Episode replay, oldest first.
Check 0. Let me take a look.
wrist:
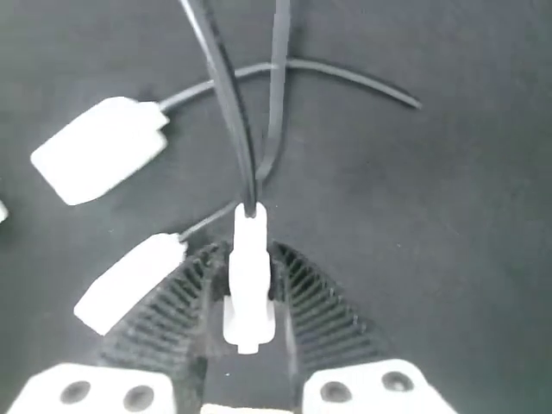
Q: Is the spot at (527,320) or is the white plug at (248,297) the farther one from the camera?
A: the spot at (527,320)
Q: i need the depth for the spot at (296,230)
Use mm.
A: about 201 mm
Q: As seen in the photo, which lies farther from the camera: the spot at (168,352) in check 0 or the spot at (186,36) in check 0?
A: the spot at (186,36) in check 0
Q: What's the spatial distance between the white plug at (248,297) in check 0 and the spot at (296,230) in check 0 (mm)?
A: about 89 mm
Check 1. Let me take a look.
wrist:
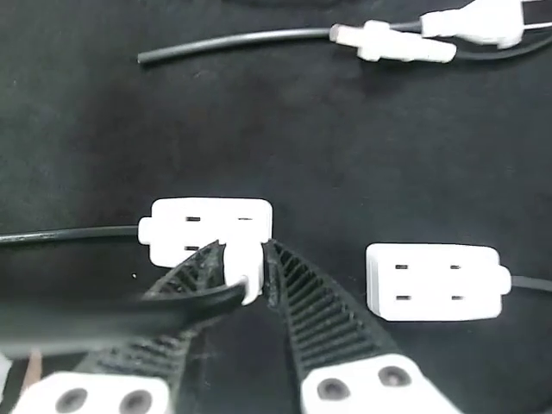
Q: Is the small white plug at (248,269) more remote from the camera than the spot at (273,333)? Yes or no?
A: no
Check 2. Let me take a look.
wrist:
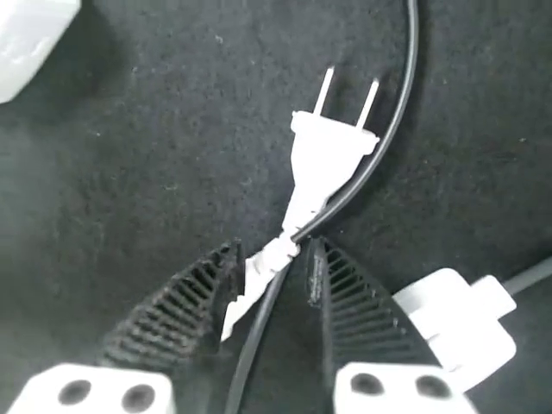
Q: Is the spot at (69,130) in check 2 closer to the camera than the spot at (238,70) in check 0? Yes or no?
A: yes
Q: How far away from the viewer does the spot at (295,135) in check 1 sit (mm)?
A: about 177 mm
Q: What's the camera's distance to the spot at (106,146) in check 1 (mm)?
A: about 180 mm
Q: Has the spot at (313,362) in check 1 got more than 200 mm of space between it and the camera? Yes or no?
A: no
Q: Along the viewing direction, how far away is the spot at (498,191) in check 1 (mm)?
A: about 172 mm
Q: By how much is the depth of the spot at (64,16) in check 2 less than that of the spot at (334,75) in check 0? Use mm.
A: 60 mm
